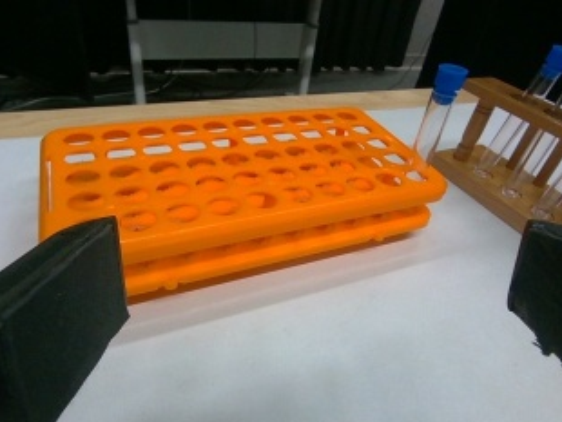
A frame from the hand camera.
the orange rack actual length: 24.0 centimeters
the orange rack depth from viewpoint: 22.6 centimeters
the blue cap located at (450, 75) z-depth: 22.3 centimeters
